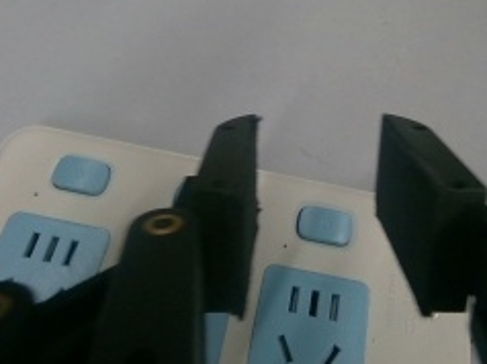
- The switch seen at <324, 225> — how wide is it in reality?
- 0.5 inches.
- How long is the switch seen at <324, 225> in actual size?
- 0.7 inches.
